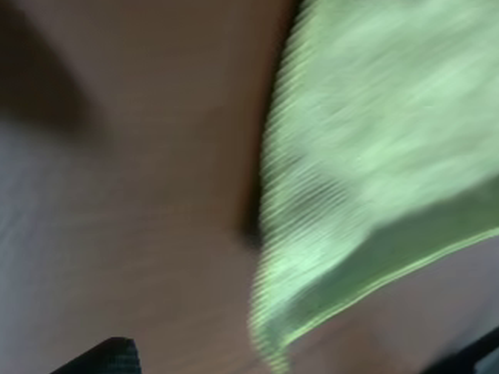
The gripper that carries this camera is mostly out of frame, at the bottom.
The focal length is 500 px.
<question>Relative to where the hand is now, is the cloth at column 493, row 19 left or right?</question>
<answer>Right.</answer>
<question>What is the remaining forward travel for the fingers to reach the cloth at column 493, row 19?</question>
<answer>0.102m.</answer>
